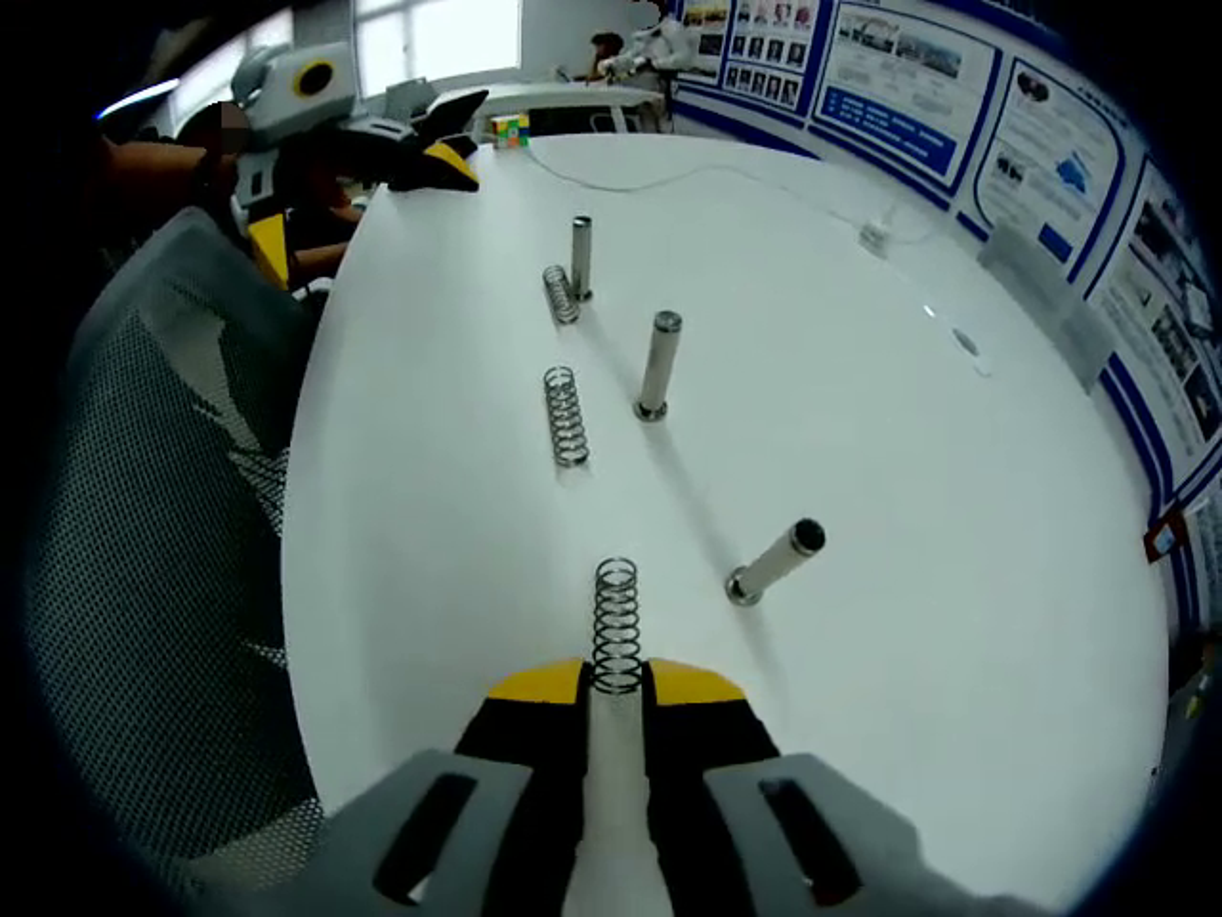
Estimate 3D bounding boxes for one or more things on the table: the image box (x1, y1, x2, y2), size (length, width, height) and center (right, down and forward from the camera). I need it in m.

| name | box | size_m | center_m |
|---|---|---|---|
| silver metal rod | [726, 518, 827, 606] | [0.013, 0.011, 0.058] | [0.056, 0.039, 0.131] |
| silver metal rod | [634, 311, 682, 422] | [0.014, 0.010, 0.058] | [0.022, -0.039, 0.179] |

